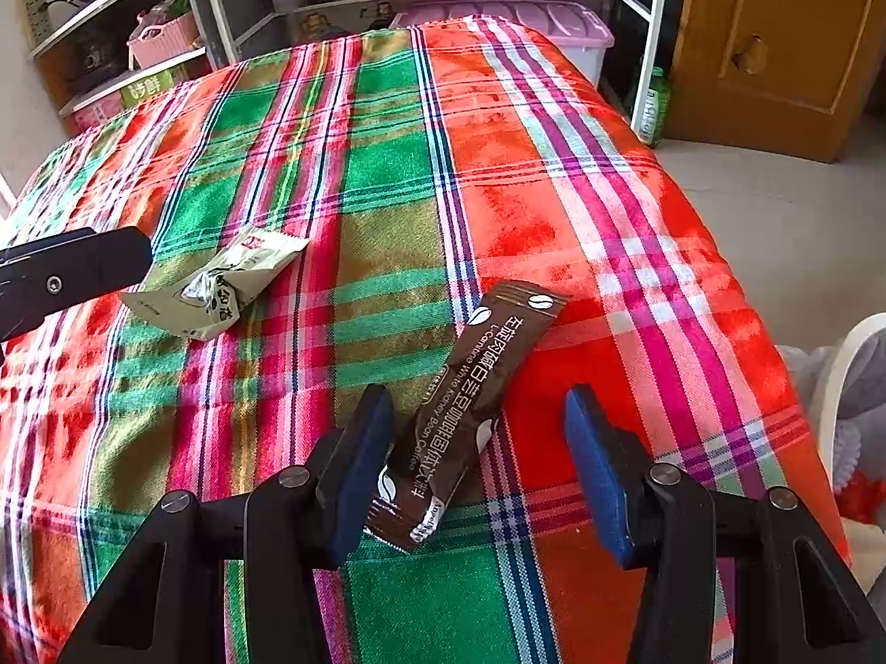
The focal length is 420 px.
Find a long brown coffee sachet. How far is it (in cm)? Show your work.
Location: (465, 413)
Edges: (429, 391), (493, 429)
Span in pixels = sqrt((493 - 429)^2 + (429 - 391)^2) = 74 px
Real span: about 2.1 cm
Distance from the camera = focal length * real span / span in pixels = 420 * 2.1 / 74 = 11.9 cm
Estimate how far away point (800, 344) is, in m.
0.692
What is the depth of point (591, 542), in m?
0.096
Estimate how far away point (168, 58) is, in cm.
70.3
